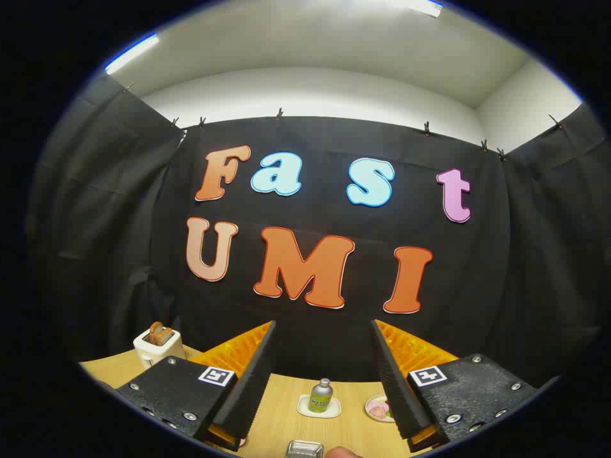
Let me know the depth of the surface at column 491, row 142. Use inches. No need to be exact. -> About 31in.
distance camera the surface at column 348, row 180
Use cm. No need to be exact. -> I'd estimate 79cm.
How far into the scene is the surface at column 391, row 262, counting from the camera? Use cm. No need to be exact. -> The surface at column 391, row 262 sits about 70cm away.
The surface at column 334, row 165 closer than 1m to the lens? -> Yes.
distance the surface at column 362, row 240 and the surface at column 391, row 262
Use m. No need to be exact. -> I'd say 0.14m.
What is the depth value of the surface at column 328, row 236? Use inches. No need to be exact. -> Roughly 30in.
